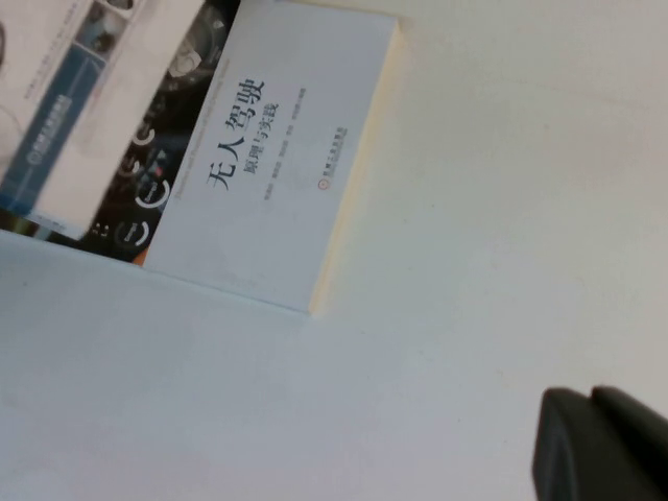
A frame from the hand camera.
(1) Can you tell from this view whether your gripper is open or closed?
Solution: No, too little is visible
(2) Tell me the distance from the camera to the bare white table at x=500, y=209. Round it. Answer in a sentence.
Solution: The camera depth at the bare white table at x=500, y=209 is 13 inches.
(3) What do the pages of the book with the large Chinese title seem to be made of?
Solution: Paper
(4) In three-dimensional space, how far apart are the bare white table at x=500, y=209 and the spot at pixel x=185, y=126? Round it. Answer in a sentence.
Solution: The segment joining the bare white table at x=500, y=209 and the spot at pixel x=185, y=126 has a length of 7 inches.
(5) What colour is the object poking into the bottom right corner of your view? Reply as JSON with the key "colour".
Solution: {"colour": "black"}
